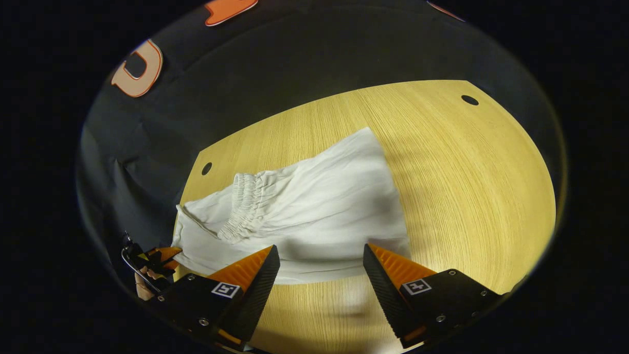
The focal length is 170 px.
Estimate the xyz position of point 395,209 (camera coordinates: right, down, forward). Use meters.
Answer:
(0.100, 0.045, 0.183)

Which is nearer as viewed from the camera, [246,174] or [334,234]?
[334,234]

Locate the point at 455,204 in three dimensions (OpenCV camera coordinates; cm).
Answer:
(21.2, 4.5, 17.6)

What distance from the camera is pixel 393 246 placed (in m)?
0.160

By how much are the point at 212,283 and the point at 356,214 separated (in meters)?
0.167

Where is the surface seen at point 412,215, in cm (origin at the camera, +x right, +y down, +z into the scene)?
(14.2, 6.3, 20.2)

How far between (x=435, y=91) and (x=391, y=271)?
50.2 centimetres

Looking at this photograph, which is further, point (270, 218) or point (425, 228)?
point (270, 218)

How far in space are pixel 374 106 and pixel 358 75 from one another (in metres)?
0.123

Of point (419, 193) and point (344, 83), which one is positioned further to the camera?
point (344, 83)

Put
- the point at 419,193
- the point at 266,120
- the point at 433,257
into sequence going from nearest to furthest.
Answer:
1. the point at 433,257
2. the point at 419,193
3. the point at 266,120

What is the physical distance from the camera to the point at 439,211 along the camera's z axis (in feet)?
0.607

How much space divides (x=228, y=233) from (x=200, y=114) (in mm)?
464

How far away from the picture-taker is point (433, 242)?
0.166 m

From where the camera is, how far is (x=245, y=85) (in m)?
0.366

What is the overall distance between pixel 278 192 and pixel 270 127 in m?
0.315

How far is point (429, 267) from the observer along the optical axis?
148 millimetres

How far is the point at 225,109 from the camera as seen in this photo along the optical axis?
438 millimetres

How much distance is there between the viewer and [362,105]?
38.7cm

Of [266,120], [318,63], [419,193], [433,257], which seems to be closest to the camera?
[433,257]

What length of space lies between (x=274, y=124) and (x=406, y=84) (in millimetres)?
447

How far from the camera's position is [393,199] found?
0.191m

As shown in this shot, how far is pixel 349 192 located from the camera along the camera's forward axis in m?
0.206
